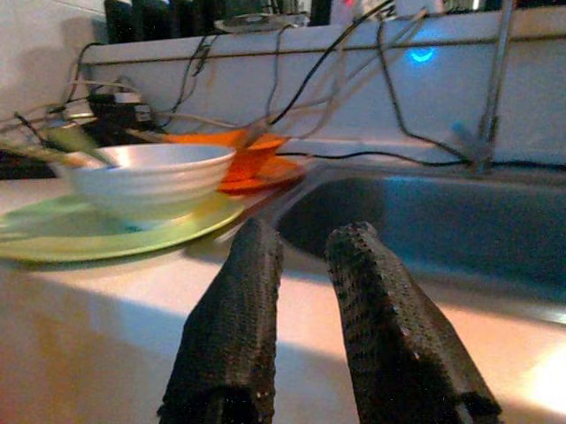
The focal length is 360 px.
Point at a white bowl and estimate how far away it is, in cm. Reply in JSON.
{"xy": [160, 181], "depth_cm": 27.2}
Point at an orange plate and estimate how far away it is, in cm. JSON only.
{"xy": [279, 171], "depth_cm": 52.0}
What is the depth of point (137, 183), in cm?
26.7
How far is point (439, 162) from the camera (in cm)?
58.9
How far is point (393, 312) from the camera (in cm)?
6.4
